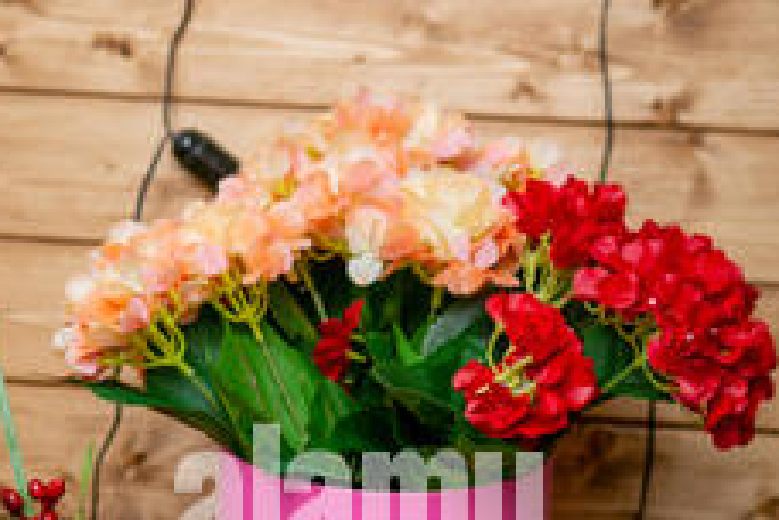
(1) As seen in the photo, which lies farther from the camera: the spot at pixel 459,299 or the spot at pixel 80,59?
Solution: spot at pixel 80,59
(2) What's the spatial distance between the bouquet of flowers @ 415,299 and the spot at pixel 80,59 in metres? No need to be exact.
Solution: 0.5
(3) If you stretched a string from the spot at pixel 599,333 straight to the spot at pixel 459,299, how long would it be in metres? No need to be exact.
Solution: 0.1
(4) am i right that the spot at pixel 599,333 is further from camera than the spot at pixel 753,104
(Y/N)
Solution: N.
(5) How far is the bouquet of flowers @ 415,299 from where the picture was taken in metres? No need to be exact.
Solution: 2.1
